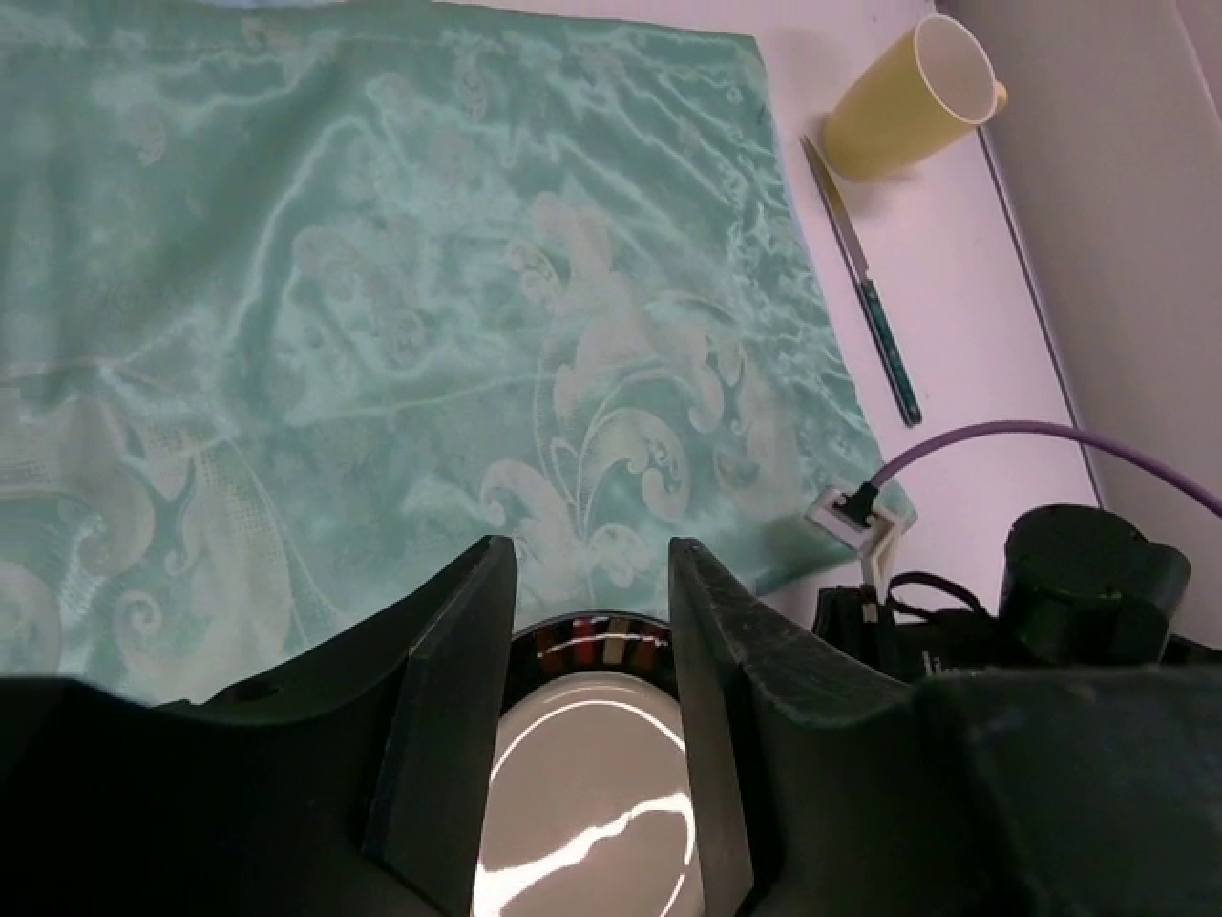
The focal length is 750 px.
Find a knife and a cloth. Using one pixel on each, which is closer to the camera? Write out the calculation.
Knife: pixel (846, 237), depth ≈ 56.3 cm
Cloth: pixel (379, 285), depth ≈ 38.2 cm
Compare the depths: 38.2 < 56.3
Closer: cloth
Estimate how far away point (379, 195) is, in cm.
39.0
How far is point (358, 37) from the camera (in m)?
0.396
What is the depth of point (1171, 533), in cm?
66.6
